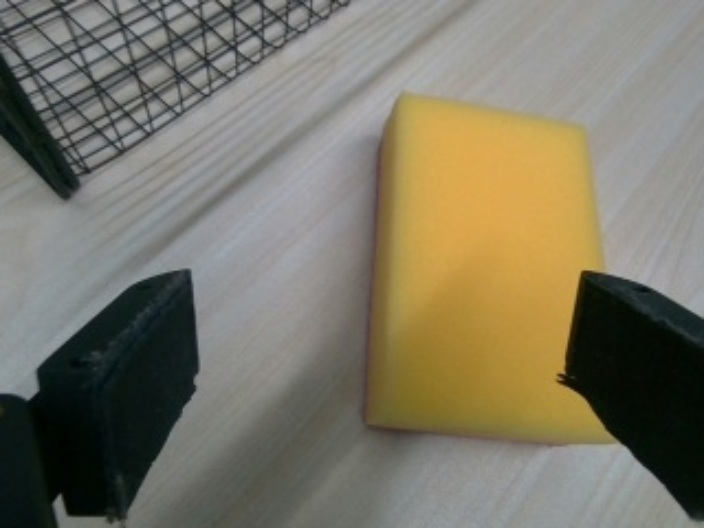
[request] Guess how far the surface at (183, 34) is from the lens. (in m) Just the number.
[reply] 0.191
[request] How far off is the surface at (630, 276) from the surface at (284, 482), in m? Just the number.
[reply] 0.150
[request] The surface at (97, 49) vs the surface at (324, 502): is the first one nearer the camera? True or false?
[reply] false
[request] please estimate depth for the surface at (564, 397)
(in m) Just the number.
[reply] 0.137
